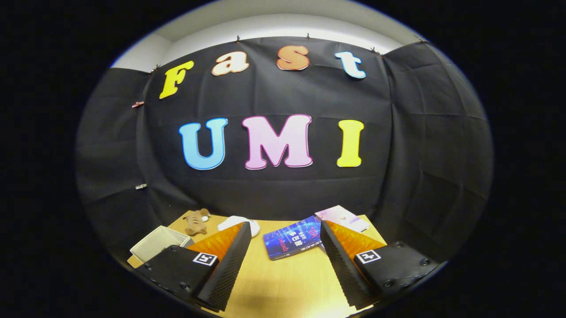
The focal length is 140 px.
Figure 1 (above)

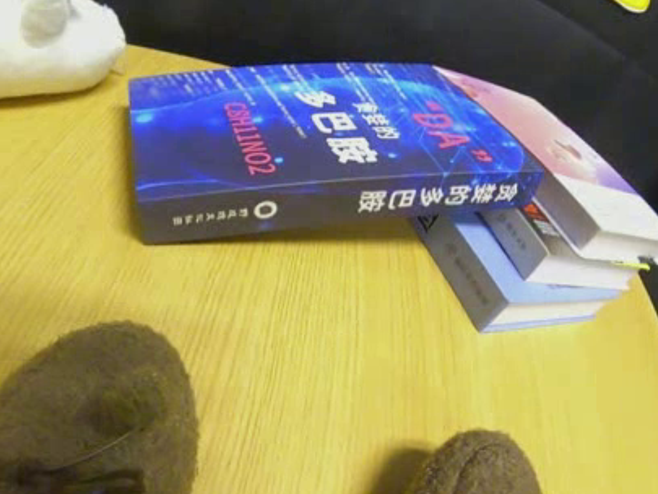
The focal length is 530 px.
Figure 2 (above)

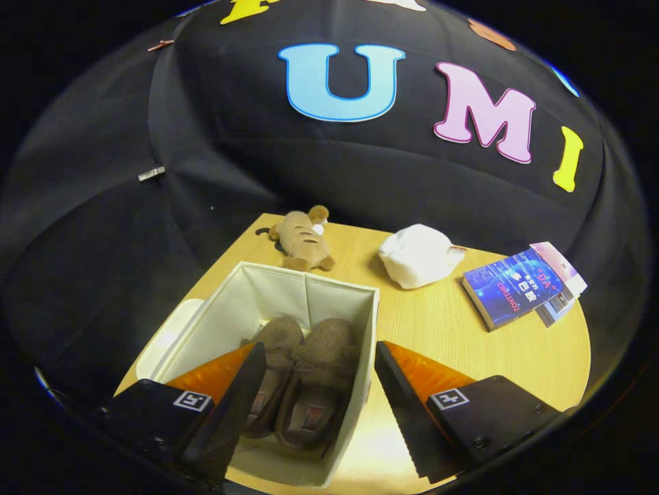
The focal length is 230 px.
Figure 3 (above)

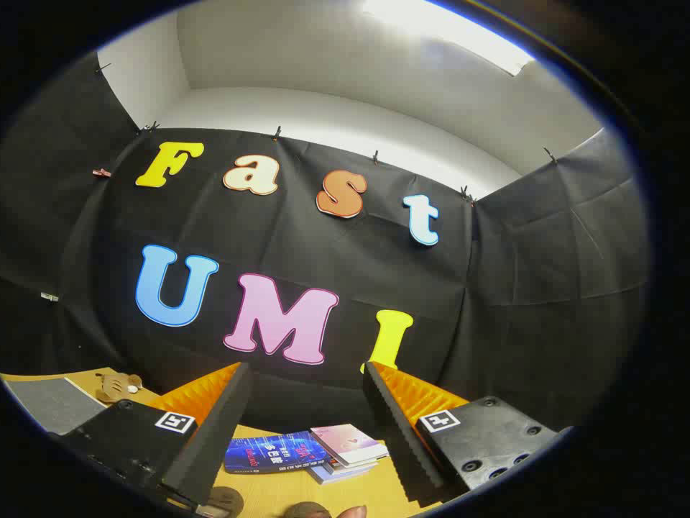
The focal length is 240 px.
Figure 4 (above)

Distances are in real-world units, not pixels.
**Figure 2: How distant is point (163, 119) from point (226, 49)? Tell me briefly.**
31.8 cm or so.

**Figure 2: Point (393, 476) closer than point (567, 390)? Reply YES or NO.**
YES

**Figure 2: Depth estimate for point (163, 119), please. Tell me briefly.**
Roughly 33.3 cm from the viewpoint.

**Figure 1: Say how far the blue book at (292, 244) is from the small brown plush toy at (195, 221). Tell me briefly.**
approx 51.1 cm

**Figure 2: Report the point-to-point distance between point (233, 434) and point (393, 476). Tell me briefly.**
Somewhere around 8.5 cm.

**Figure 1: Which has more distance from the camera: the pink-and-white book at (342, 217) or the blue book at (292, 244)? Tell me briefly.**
The pink-and-white book, I'd say.

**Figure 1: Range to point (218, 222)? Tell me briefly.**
Maybe 69.5 cm.

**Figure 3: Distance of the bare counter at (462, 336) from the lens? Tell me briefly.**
Close to 35.0 cm.

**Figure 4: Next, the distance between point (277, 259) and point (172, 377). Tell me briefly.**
Approximately 65.4 cm.

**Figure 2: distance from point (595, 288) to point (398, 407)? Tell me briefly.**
Straight line: 22.9 cm.

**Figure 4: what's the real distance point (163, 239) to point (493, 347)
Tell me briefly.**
About 142.9 cm apart.

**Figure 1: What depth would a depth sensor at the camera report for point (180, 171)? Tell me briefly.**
Close to 76.3 cm.

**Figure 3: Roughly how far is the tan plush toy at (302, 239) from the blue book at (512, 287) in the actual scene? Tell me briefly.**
50.3 cm

